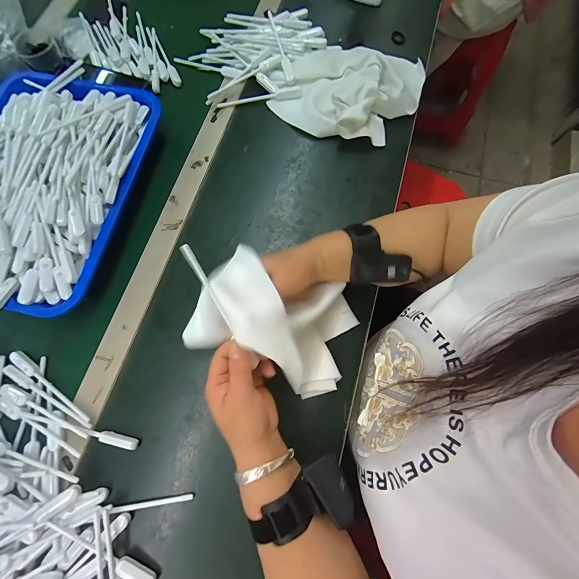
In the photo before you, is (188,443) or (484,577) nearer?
(484,577)

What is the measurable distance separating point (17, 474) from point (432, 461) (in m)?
0.430

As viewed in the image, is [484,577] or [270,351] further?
[270,351]

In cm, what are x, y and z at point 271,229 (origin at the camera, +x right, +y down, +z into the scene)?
(-2.6, -9.0, 41.5)

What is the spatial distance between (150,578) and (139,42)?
814 millimetres

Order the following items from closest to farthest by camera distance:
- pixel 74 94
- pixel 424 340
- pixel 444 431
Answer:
1. pixel 444 431
2. pixel 424 340
3. pixel 74 94

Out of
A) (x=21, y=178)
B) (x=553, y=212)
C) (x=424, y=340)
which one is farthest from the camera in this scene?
(x=21, y=178)

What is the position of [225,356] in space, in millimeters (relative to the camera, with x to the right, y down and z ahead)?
(-67, 70, 294)

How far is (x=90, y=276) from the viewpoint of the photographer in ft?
1.196

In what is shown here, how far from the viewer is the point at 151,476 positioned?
330 millimetres

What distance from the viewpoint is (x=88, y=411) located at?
345 millimetres

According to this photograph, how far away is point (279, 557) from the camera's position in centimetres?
26.7

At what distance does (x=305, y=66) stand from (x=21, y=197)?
472 millimetres

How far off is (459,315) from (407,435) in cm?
11.6

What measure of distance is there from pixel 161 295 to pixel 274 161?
10.66 inches

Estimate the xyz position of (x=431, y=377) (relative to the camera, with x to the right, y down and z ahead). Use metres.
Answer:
(0.130, 0.080, 0.257)

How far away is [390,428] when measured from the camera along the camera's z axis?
264mm

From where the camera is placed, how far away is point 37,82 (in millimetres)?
451

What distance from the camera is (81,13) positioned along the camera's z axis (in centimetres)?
53.7

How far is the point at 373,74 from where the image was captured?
44.5 cm

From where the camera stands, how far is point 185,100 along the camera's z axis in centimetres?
50.4

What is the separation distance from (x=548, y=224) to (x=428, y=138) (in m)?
1.360

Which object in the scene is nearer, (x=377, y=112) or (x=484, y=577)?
(x=484, y=577)
